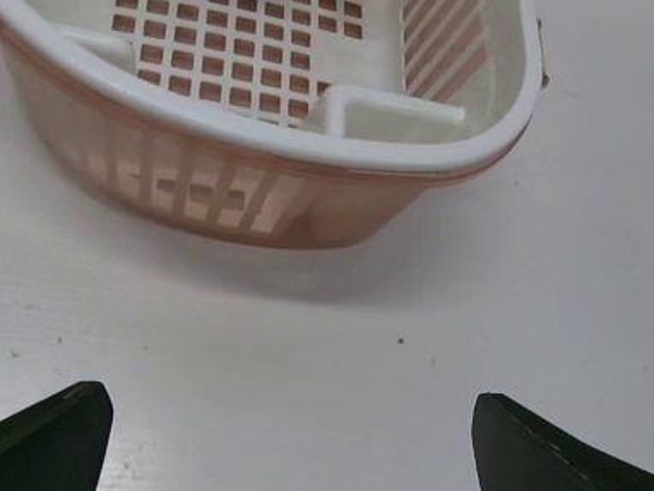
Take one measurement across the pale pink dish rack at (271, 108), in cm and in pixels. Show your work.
True size ≈ 28.5 cm
Edge pixels: (14, 77), (541, 77)
Apparent size = 541 - 14 = 527 px
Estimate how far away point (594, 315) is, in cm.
53.1
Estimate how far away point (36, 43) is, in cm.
28.4
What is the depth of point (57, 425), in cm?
12.2
